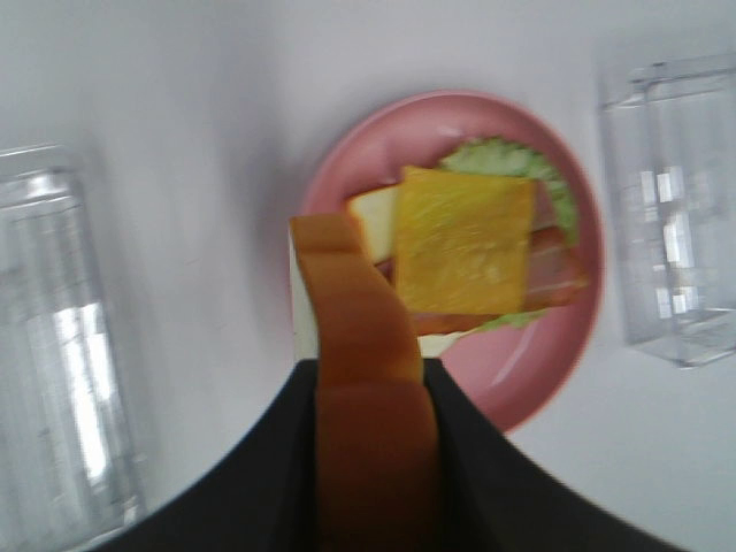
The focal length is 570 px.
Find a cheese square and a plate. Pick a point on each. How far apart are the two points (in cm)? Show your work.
Cheese square: pixel (464, 224), depth ≈ 32.9 cm
Plate: pixel (510, 370), depth ≈ 37.0 cm
Gap in the image plane ≈ 10.0 cm
Depth gap = 37.0 − 32.9 = 4.1 cm
Distance = √(gap in the image plane² + depth gap²) = √(10.0² + 4.1²) = 10.8 cm
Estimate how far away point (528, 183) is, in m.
0.34
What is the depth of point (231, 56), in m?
0.32
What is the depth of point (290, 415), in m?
0.09
